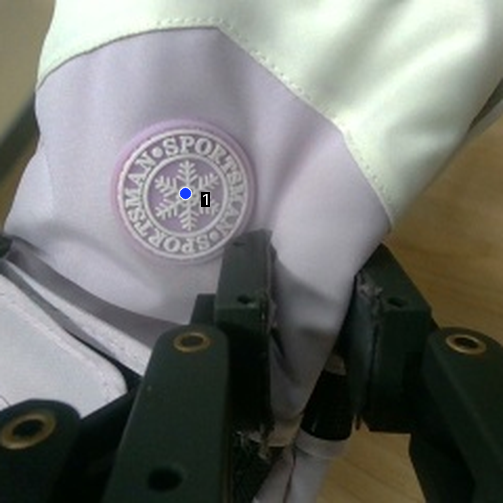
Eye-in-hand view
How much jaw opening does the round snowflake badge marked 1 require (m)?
0.023 m

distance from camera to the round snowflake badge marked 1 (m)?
0.083 m

